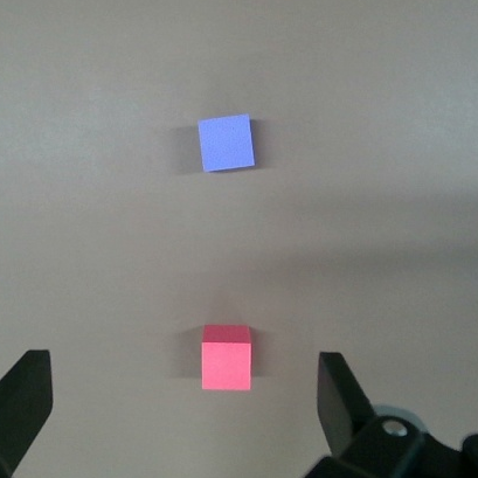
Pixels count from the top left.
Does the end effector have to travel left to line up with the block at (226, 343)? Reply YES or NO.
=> NO
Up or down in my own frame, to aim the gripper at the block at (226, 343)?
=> To aim directly at the block at (226, 343), the end effector must shift, in its own frame, down.
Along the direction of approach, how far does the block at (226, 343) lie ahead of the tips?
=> Projected onto the approach axis, the distance from the fingertips to the block at (226, 343) comes to 38.2 cm.
